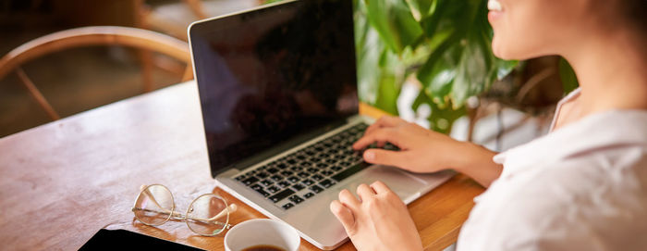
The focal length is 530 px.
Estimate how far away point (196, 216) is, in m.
0.835
